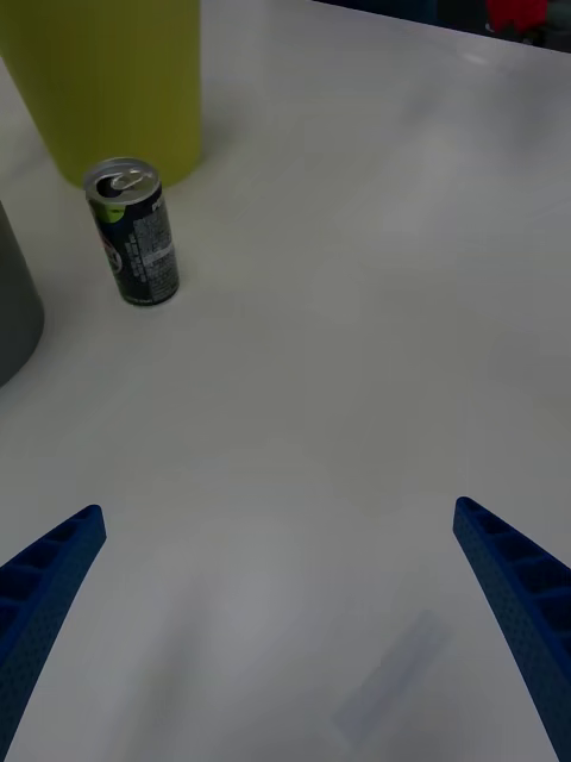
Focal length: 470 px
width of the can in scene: 5 centimeters
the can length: 11 centimeters
